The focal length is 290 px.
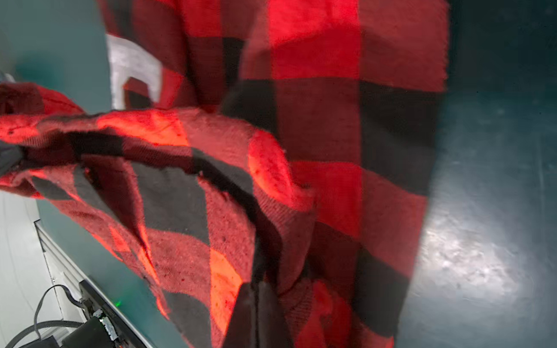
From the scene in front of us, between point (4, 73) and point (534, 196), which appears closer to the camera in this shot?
point (534, 196)

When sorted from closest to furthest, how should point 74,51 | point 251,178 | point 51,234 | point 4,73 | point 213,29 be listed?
point 251,178
point 213,29
point 74,51
point 4,73
point 51,234

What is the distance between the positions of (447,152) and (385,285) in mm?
70

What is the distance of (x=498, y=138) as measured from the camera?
11.8 cm

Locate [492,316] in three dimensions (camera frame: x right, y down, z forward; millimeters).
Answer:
(92, 57, 146)

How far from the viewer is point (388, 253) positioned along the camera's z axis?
0.153 meters

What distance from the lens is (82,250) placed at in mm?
469

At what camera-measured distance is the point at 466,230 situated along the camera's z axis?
0.137 metres

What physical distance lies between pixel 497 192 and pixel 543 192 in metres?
0.013

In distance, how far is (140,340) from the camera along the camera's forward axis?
0.436 metres

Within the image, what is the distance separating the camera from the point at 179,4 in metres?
0.154

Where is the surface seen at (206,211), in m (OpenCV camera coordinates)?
(-0.030, 0.014, 0.120)

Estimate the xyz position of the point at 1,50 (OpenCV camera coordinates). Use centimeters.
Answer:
(-44.6, -18.3, 40.1)

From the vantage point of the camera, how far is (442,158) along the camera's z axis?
131 millimetres

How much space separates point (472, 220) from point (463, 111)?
44 mm

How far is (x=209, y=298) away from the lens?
0.154 m

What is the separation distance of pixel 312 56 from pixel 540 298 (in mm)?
128

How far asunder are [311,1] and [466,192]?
98 millimetres

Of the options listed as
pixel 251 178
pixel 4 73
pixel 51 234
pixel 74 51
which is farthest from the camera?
pixel 51 234

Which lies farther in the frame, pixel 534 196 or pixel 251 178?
pixel 534 196

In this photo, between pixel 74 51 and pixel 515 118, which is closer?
pixel 515 118

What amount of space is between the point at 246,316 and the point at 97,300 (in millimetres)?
503

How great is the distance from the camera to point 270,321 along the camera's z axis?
86mm
